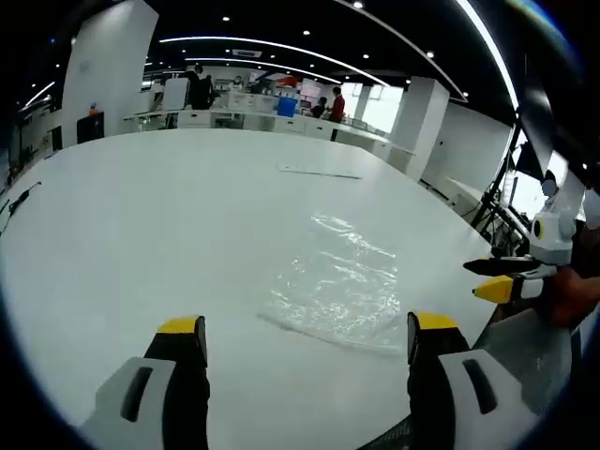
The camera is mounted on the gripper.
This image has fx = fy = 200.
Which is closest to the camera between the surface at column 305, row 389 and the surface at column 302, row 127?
The surface at column 305, row 389
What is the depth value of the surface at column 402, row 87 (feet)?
About 12.8 ft
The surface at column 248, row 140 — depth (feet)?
About 2.6 ft
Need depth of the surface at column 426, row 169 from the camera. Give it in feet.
About 13.4 ft
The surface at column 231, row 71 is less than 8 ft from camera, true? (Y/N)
N
